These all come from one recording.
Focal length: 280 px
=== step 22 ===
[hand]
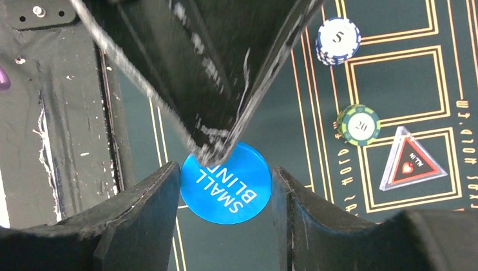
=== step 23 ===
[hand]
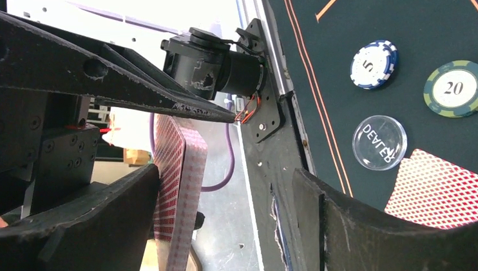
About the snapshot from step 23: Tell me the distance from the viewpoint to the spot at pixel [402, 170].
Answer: Approximately 23.1 cm.
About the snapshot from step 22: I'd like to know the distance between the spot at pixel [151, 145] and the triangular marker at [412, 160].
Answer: About 28.0 cm.
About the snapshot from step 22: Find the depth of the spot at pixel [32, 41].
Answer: I'd estimate 28.8 cm.
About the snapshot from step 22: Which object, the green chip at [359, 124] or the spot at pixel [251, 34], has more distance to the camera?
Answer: The green chip at [359, 124].
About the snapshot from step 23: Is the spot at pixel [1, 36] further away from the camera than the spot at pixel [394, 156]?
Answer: No
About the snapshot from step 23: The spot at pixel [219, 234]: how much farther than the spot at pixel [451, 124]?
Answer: 30.6 cm behind.
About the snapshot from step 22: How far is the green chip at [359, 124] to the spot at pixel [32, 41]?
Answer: Estimated: 35.2 cm.
